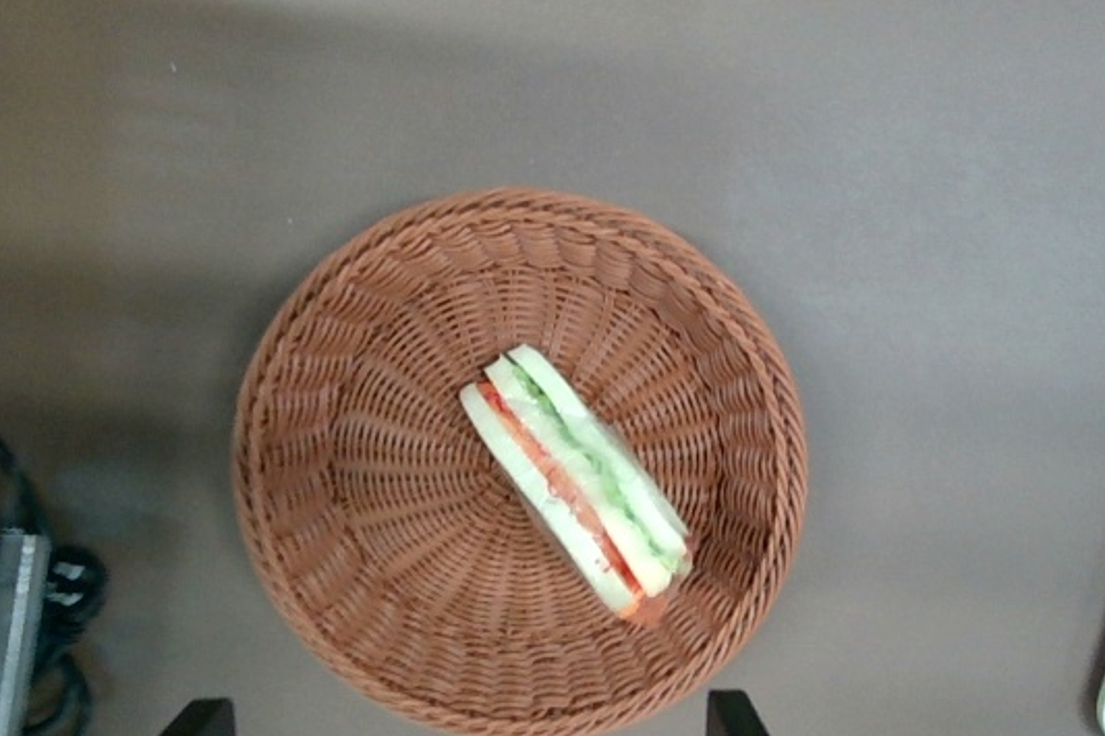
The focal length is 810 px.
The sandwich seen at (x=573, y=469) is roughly 0.053 m across.
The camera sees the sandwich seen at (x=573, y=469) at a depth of 0.372 m.
